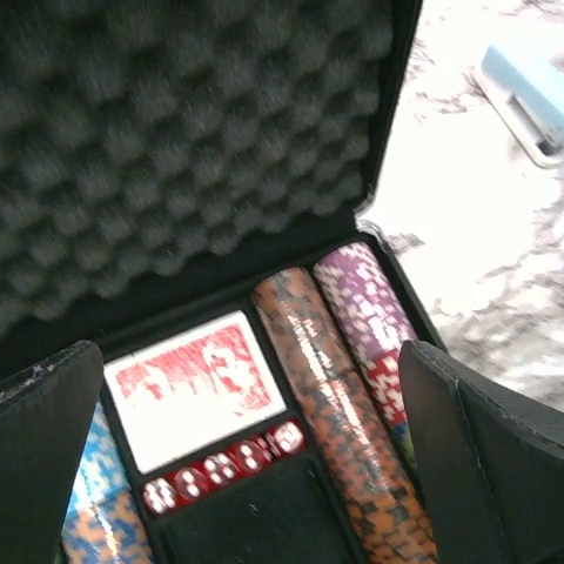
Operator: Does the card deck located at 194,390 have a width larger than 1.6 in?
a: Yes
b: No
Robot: a
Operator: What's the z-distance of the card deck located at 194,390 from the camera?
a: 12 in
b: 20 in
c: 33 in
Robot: a
